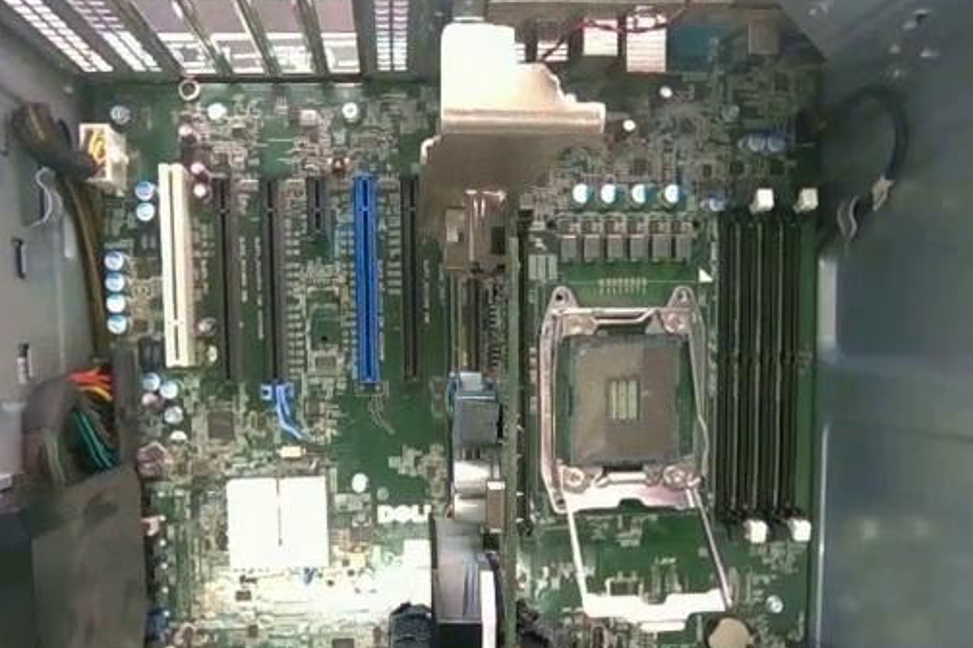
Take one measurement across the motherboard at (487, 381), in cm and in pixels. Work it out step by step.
True span ≈ 30.3 cm
Opposite edges: (142, 398), (810, 366)
Span in pixels = √((810 - 142)² + (398 - 366)²) = 669 px
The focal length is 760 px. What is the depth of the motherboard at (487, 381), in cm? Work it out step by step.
Depth = focal length · true span / span in pixels = 760 · 30.3 / 669 = 34.4 cm
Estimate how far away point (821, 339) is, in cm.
34.9
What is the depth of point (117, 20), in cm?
26.7
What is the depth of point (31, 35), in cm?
27.6
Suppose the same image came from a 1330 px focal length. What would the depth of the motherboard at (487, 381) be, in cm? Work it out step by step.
Depth = focal length · true span / span in pixels = 1330 · 30.3 / 669 = 60.2 cm
